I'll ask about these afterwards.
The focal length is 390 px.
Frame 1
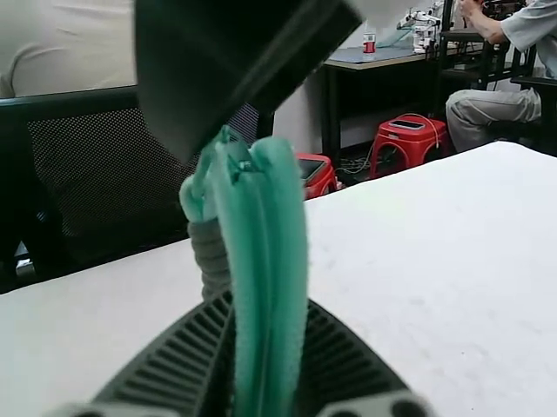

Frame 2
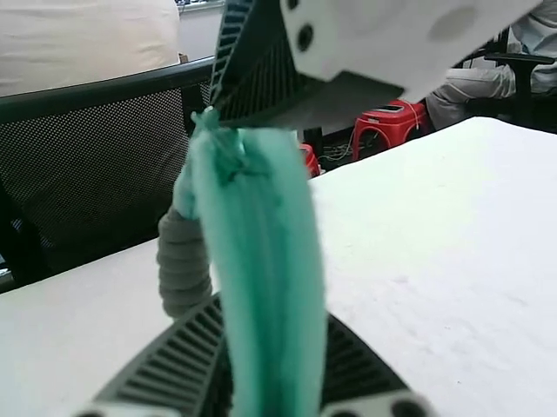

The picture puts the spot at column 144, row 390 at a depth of 8.6 cm.
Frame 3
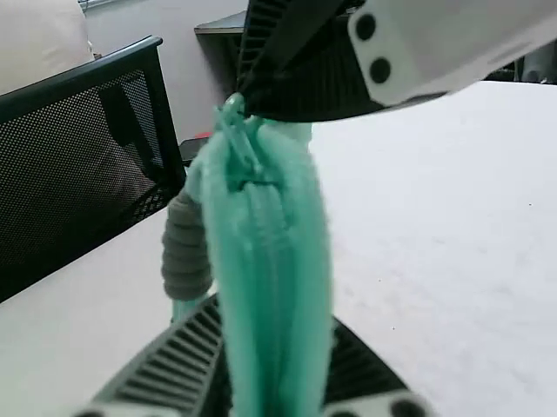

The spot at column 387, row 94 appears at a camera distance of 9.4 cm.
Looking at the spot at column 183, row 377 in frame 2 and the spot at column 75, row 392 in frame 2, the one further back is the spot at column 75, row 392 in frame 2.
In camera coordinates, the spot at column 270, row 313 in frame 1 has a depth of 9.5 cm.
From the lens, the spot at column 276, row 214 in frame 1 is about 9.3 cm away.
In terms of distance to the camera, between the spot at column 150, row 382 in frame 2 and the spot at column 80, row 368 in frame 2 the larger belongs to the spot at column 80, row 368 in frame 2.
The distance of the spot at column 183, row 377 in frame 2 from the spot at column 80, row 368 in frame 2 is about 29.9 cm.
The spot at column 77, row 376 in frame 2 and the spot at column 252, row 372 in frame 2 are 29.9 cm apart.
